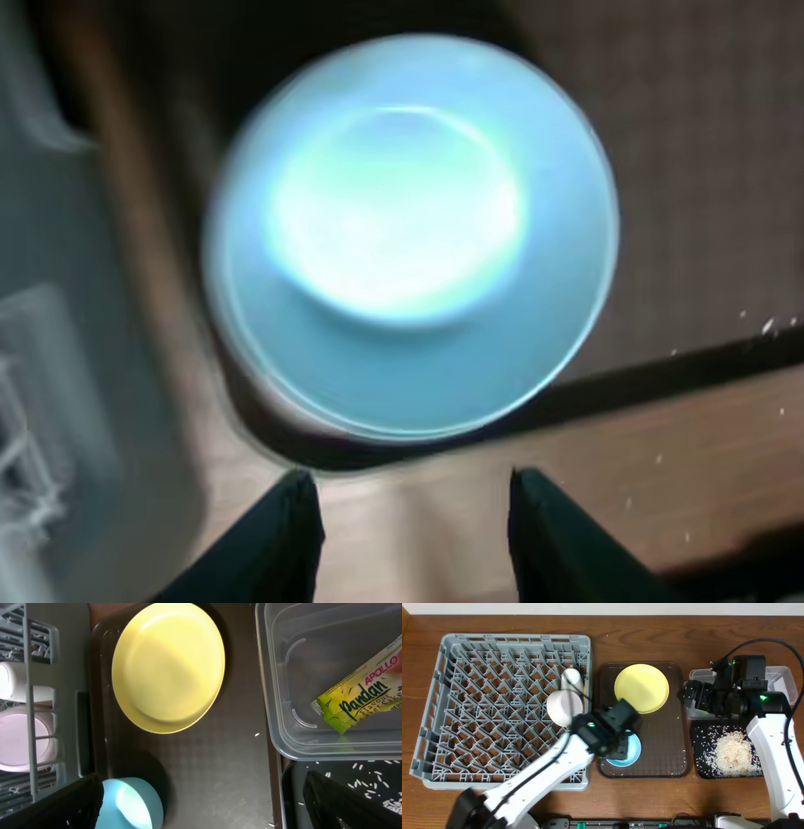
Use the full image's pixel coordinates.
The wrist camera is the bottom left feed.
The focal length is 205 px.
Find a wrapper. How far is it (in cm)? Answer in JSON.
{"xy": [360, 685], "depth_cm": 19.5}
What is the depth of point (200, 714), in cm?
27.0
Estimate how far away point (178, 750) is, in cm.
29.8
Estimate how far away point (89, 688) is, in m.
0.362
